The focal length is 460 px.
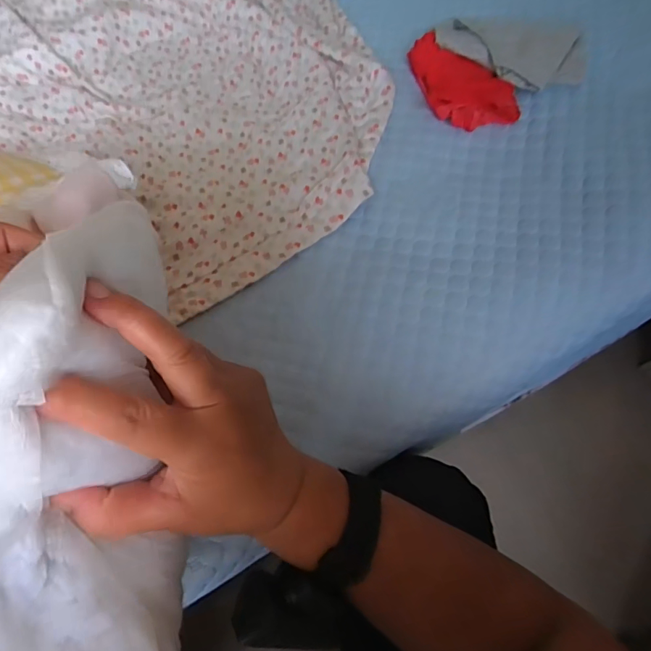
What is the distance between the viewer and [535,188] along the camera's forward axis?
0.498m

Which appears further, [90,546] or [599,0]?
[599,0]

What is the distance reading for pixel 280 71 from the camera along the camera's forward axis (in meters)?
0.589

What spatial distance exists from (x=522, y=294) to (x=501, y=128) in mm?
219

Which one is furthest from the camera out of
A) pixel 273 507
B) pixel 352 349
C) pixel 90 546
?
pixel 352 349

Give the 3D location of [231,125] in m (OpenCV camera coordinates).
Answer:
(-0.116, -0.246, 0.554)

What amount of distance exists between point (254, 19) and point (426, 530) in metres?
0.640

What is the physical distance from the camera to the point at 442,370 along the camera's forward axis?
41.8 cm

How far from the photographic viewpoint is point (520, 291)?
0.441 meters

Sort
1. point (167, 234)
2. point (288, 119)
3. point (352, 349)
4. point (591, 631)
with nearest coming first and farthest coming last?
1. point (591, 631)
2. point (352, 349)
3. point (167, 234)
4. point (288, 119)

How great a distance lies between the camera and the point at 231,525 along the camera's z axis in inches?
9.45

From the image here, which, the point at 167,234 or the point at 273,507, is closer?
the point at 273,507

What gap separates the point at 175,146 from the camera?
1.791ft

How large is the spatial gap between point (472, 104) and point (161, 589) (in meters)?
0.539

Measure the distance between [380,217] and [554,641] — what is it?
374 mm

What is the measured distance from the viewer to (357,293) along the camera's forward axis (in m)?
0.452

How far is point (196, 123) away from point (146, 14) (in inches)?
8.62

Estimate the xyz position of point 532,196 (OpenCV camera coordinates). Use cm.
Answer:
(21.4, -13.4, 49.2)

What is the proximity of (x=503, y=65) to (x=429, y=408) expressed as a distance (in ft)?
1.368

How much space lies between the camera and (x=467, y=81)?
0.538m

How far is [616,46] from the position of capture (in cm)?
54.9

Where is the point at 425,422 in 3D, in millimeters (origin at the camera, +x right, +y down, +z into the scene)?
(86, 84, 410)

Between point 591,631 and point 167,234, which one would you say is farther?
point 167,234
